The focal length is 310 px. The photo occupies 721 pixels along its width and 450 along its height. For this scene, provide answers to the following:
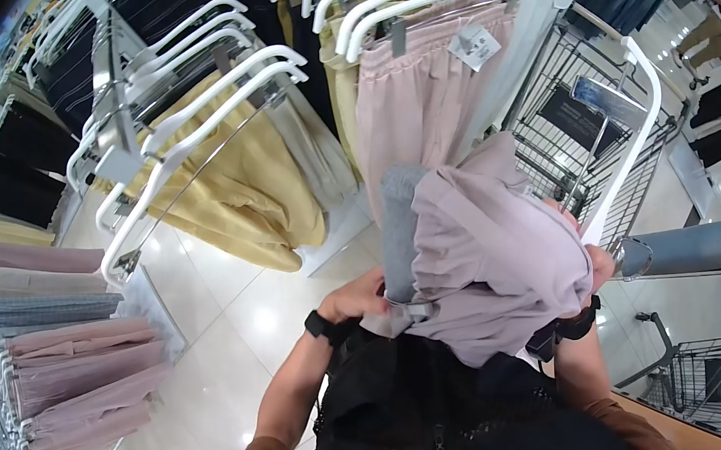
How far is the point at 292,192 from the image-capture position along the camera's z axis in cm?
83.7

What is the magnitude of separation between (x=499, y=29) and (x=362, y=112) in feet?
0.963

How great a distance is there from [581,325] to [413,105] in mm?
409

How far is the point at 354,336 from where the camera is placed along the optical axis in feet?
1.997

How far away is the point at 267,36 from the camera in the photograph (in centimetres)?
56.2

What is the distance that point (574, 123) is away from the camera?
2.531 feet

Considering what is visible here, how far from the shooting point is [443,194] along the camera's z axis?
0.613 ft

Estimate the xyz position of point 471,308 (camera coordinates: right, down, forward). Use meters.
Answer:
(0.106, 0.080, 0.272)

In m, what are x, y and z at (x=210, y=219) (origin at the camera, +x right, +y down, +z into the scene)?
(-0.340, -0.019, 0.630)

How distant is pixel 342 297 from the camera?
373 mm

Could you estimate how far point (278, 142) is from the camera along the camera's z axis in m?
0.641

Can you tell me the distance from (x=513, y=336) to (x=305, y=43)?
0.570 metres

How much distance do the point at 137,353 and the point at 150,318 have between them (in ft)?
0.857

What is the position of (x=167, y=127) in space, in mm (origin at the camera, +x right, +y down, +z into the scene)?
(-216, -110, 276)

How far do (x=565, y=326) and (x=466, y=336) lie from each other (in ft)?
0.384

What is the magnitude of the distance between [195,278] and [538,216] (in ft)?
5.830

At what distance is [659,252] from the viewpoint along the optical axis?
105.8 cm

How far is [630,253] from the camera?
1.133 m
